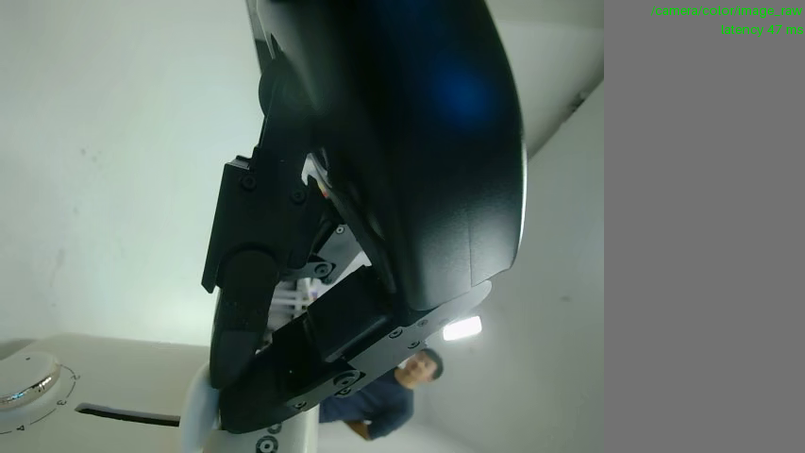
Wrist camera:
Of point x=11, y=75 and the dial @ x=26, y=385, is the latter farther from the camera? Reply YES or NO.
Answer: NO
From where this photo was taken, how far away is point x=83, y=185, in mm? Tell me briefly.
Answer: It's about 195 mm away.
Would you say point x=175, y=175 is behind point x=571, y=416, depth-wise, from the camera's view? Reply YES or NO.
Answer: NO
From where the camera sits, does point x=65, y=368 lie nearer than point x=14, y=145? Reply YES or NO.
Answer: YES
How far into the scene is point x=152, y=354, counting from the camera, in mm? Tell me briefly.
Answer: It's roughly 142 mm from the lens.
